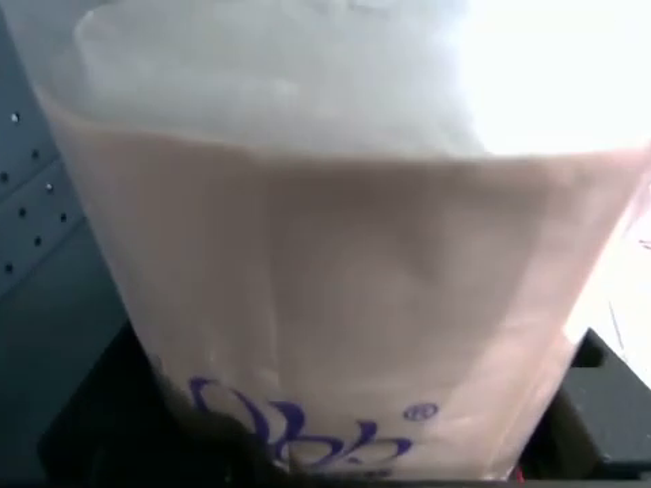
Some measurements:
lens-to-point 40,346 distance (cm) ... 26.2
point 52,338 z distance from camera (cm) ... 26.7
range point 73,374 to point 33,160 (cm) ... 14.0
